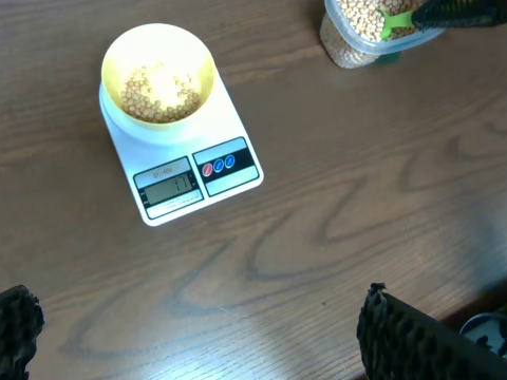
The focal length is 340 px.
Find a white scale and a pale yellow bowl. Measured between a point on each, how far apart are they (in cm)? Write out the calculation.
White scale: at (190, 172), depth ~ 39.8 cm
Pale yellow bowl: at (152, 43), depth ~ 38.0 cm
Offset in the image plane ~ 14.8 cm
Depth offset = 39.8 - 38.0 = 1.8 cm
Straight-line distance = sqrt(offset in the image plane**2 + depth offset**2) = sqrt(14.8**2 + 1.8**2) = 14.9 cm
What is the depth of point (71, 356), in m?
0.354
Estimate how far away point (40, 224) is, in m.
0.384
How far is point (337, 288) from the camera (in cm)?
40.0
